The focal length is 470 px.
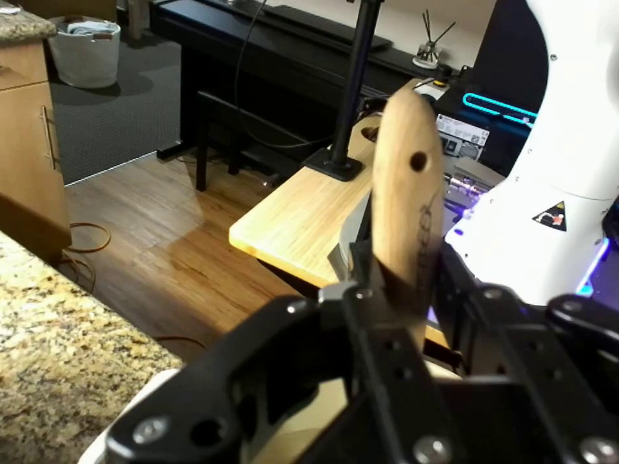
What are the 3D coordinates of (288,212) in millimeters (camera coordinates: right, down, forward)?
(-30, -28, 675)

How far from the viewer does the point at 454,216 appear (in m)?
0.72

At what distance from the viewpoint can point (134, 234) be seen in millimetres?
1928

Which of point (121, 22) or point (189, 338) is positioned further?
point (121, 22)

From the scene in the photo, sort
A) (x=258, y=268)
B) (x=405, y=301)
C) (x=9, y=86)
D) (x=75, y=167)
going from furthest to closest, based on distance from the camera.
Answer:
(x=75, y=167), (x=258, y=268), (x=9, y=86), (x=405, y=301)

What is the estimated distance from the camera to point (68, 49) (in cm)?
270.5

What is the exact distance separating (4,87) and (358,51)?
101.8cm

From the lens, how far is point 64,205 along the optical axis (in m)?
1.57

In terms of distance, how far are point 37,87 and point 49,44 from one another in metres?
1.78

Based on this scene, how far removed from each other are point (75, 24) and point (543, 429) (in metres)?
3.30

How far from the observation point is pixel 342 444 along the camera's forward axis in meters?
0.08

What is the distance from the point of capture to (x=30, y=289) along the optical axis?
1.744ft

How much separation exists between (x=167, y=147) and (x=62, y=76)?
3.307 feet

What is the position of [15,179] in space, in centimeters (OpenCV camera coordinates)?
(-84.3, -15.1, 137.9)

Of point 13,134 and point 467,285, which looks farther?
point 13,134

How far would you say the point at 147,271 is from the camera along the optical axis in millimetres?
1779

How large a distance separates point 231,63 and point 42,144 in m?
0.79

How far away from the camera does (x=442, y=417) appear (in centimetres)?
7.5

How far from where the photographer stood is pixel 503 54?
0.83m

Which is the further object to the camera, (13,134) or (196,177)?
(196,177)

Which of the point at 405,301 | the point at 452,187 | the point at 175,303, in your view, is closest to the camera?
the point at 405,301

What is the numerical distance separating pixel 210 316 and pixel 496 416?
5.381ft

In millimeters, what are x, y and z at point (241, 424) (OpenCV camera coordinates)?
(-14, 39, 96)
